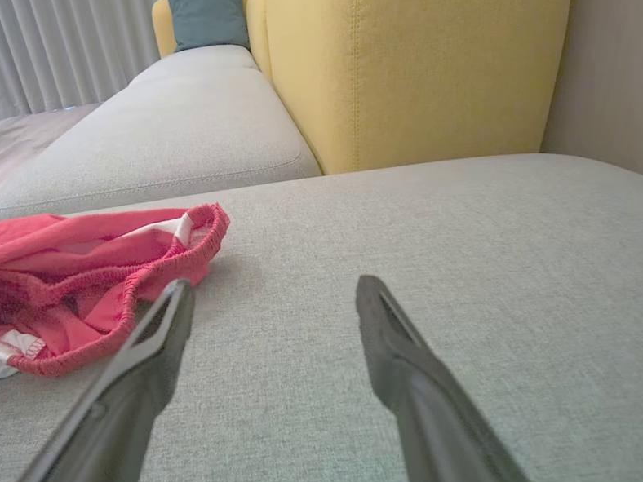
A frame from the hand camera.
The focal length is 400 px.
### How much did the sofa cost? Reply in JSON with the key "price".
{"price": "can't tell from the photo"}

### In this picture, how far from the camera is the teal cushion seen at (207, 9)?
95.4 inches.

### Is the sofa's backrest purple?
No, it's yellow.

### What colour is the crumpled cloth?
Pinkish red, with some white

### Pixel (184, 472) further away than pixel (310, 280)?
No.

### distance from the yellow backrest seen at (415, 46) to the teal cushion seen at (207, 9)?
93.6 inches.

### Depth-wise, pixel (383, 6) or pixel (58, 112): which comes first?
Pixel (383, 6).

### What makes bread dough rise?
Yeast

